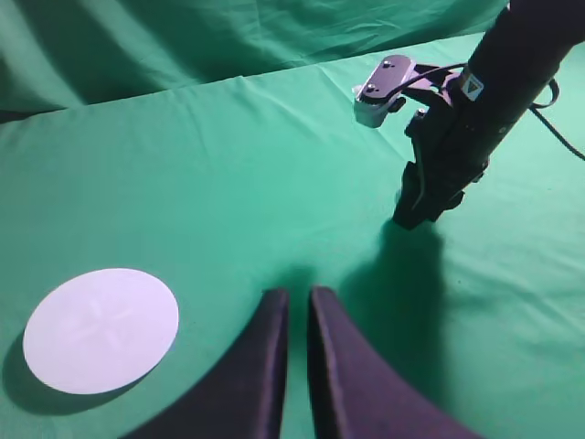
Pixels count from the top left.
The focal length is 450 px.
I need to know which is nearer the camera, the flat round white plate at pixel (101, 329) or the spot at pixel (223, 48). The flat round white plate at pixel (101, 329).
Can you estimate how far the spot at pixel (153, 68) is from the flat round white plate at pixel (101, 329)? Approximately 44.2 cm.
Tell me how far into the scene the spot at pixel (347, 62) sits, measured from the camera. Approximately 74.4 cm.
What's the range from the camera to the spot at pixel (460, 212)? Approximately 47.3 cm.
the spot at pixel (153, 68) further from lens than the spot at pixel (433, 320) Yes.
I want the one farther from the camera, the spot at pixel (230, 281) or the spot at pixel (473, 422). The spot at pixel (230, 281).
